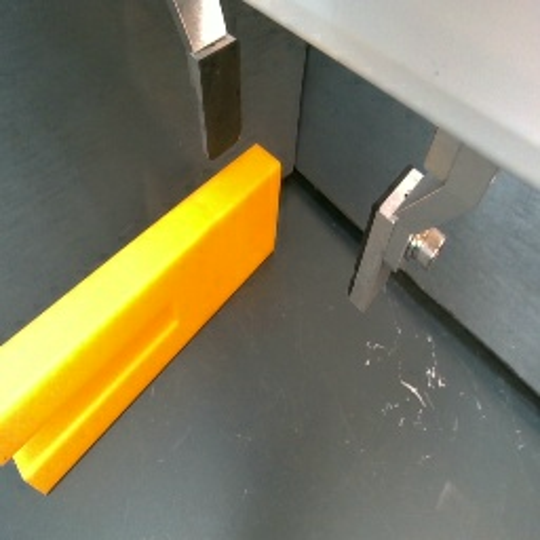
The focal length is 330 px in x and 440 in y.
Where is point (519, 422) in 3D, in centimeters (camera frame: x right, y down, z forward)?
(13.2, 5.8, 16.9)

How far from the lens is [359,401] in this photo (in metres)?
0.170

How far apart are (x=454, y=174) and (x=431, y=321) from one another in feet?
0.414

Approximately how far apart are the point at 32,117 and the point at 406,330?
213mm

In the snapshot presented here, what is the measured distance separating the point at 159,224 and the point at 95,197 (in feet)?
0.167

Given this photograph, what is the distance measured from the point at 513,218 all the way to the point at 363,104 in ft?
0.336

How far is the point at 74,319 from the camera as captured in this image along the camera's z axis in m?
0.124

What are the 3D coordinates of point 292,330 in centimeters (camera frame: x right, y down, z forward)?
(1.6, 2.5, 18.8)

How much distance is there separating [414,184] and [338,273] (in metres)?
0.108

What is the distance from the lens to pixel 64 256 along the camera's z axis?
0.546 ft

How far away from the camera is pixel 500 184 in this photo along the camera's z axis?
17.9 cm

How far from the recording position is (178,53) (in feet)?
0.633

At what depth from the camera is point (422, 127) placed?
0.659 feet

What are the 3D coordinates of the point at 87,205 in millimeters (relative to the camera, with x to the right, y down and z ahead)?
(-92, -26, 171)

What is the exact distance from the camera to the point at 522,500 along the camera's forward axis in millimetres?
151

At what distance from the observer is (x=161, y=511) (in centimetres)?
14.1

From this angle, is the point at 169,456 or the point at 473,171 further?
the point at 169,456

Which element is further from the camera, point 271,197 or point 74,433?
point 271,197

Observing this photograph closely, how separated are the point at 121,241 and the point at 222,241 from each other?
0.061m

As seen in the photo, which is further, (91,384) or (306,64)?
(306,64)

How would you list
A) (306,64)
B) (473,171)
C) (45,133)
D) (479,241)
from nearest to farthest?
(473,171) < (45,133) < (479,241) < (306,64)

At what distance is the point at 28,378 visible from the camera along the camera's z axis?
0.368 ft

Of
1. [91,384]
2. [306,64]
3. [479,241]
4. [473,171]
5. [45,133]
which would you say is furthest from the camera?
[306,64]
